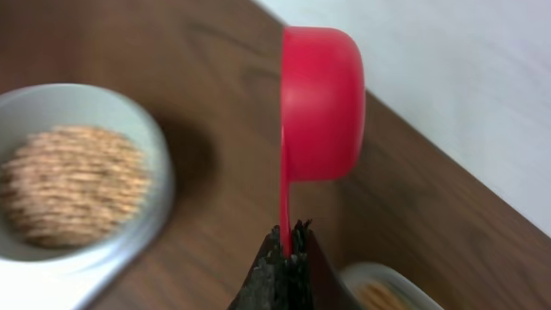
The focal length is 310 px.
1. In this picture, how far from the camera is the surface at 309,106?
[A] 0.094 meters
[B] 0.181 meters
A
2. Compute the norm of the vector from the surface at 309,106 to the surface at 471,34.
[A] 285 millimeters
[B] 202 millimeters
A
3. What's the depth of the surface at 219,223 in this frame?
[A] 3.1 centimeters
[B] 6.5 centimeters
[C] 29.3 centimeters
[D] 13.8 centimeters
C
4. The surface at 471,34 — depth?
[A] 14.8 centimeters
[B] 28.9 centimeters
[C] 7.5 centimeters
B
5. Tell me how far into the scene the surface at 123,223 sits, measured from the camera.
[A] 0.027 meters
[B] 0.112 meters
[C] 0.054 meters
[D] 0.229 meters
D
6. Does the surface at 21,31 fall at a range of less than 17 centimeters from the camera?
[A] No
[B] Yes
A
